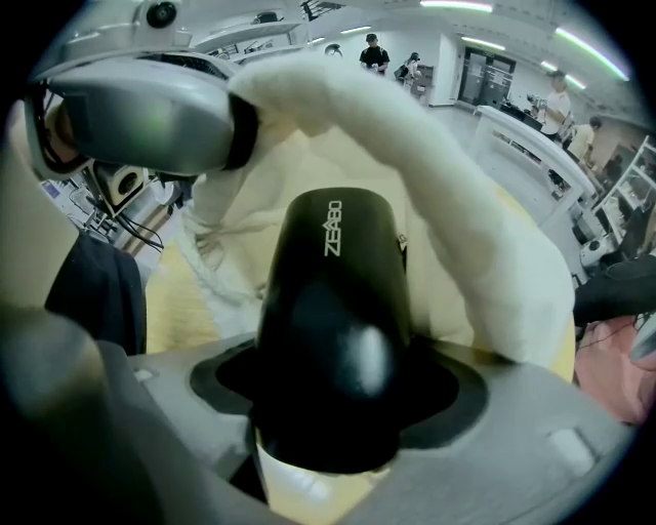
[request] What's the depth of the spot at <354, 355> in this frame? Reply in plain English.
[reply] The distance between the lens and the spot at <354, 355> is 0.081 meters.
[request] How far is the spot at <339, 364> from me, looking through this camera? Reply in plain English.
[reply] The picture puts the spot at <339, 364> at a depth of 0.080 meters.
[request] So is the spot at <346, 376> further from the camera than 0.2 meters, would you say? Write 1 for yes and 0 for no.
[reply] 0
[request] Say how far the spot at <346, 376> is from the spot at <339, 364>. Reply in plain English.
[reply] The spot at <346, 376> and the spot at <339, 364> sit about 0.008 meters from each other.
